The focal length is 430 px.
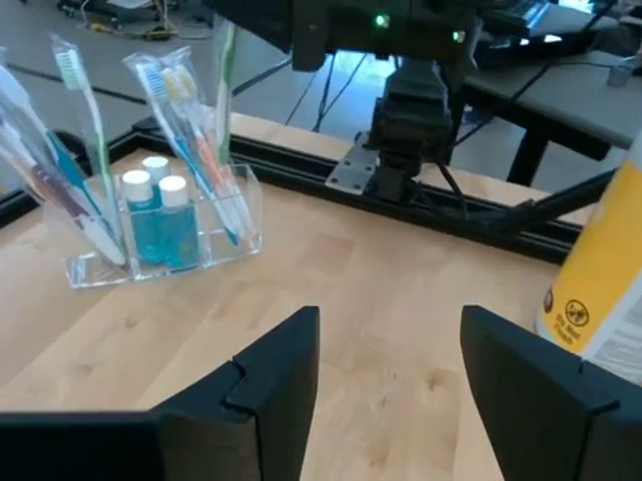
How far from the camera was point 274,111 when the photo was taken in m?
2.945

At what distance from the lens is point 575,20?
3.397ft

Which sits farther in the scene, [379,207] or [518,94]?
[518,94]

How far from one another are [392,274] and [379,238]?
62mm

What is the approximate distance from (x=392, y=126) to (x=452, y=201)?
0.464ft

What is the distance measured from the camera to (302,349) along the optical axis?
8.2 cm

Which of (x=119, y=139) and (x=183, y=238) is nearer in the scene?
(x=183, y=238)

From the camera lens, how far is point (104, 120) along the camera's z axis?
263.7 centimetres

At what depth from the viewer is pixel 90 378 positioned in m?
0.340

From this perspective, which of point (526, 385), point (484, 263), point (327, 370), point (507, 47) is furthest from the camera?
point (507, 47)

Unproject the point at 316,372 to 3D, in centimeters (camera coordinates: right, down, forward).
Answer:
(-0.1, 3.0, 9.9)

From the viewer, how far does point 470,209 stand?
1.810 ft

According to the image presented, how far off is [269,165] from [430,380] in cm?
36.9

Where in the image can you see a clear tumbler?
(165,241)

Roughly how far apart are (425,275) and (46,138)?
370 mm

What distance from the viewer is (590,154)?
721mm

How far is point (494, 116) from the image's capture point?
0.815m

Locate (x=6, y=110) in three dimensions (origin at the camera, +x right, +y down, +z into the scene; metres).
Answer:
(-0.235, -0.097, 0.337)
